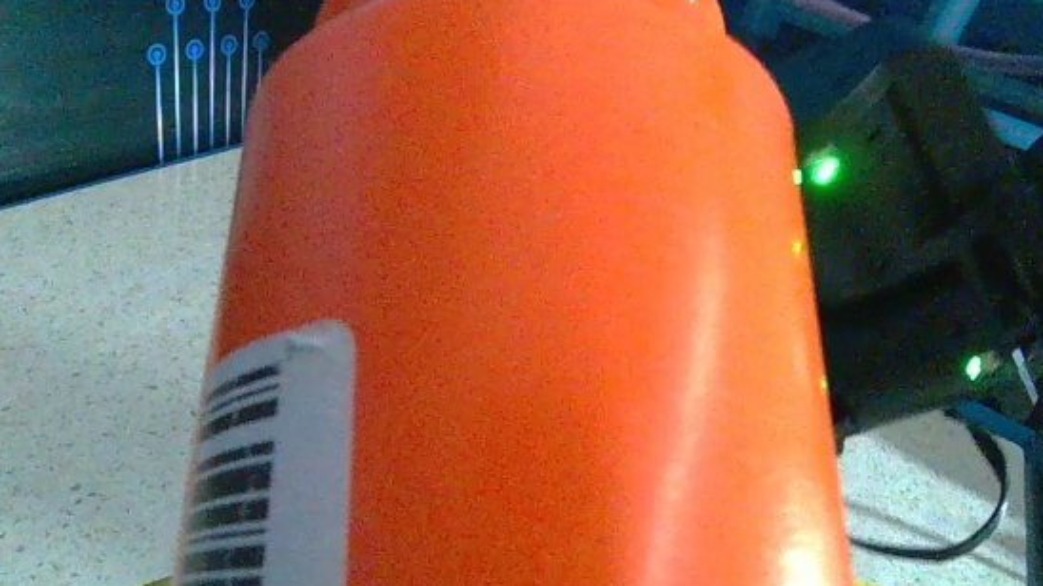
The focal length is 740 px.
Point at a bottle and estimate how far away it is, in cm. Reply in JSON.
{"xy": [522, 339], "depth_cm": 4.8}
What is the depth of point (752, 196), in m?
0.058
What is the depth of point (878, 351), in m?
0.231
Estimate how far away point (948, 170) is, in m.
0.202
